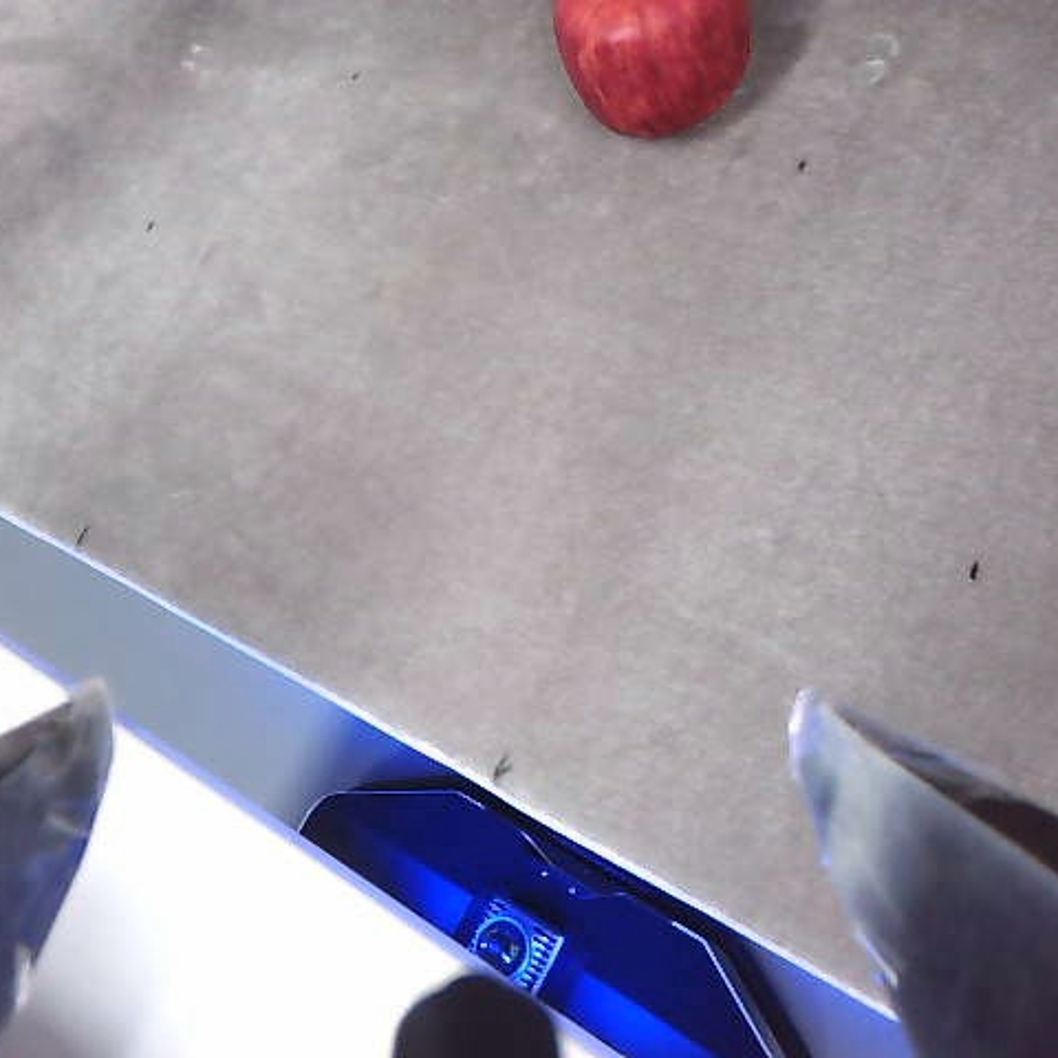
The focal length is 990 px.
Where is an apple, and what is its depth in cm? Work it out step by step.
Location: (651, 58)
Opposite edges: (565, 69), (746, 69)
Span in the image = 746 − 565 = 181 px
Actual span ≈ 6.7 cm
Depth = focal length × actual span / span in the image = 990 × 6.7 / 181 = 36.6 cm
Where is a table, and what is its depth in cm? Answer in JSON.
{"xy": [397, 397], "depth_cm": 40.6}
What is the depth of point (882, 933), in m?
0.11
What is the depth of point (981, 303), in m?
0.34
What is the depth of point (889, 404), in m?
0.34
